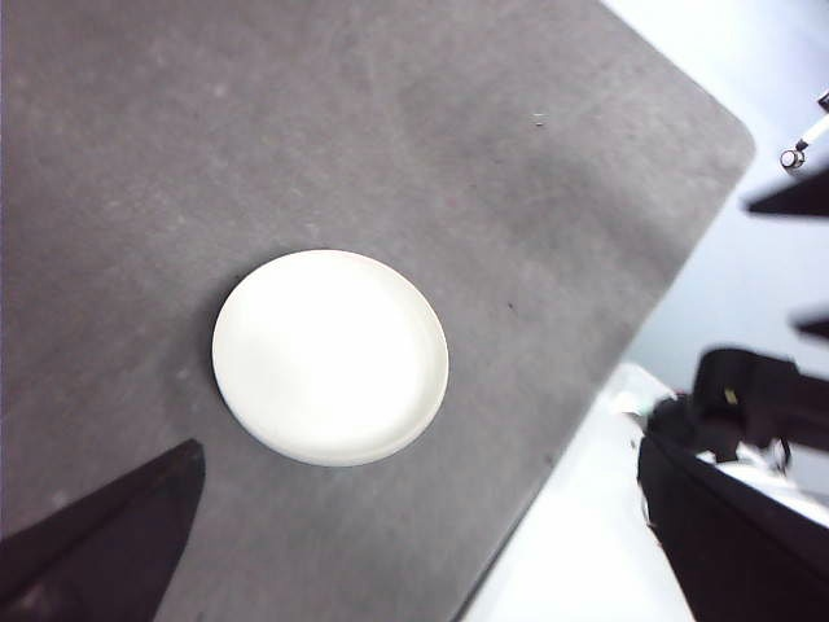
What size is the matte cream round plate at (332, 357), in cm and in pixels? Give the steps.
Physical span ~ 20.4 cm
Edges: (213, 357), (447, 357)
Apparent span = 447 - 213 = 234 px
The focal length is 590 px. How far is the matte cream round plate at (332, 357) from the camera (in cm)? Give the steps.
Depth = focal length * physical span / apparent span = 590 * 20.4 / 234 = 51.4 cm
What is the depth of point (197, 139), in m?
0.59
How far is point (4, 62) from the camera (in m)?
0.56
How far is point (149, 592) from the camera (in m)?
0.10
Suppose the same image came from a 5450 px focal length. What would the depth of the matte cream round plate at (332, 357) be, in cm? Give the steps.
Depth = focal length * physical span / apparent span = 5450 * 20.4 / 234 = 475.1 cm
